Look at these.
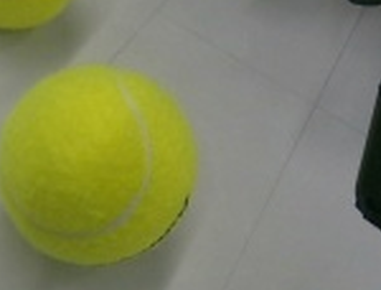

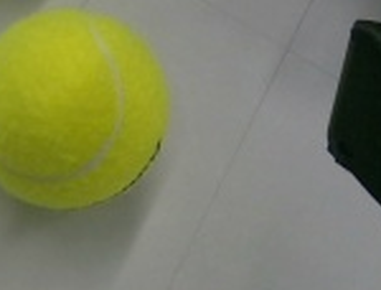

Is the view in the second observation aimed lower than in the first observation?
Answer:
yes
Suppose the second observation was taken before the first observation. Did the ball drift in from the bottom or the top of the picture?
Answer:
the top
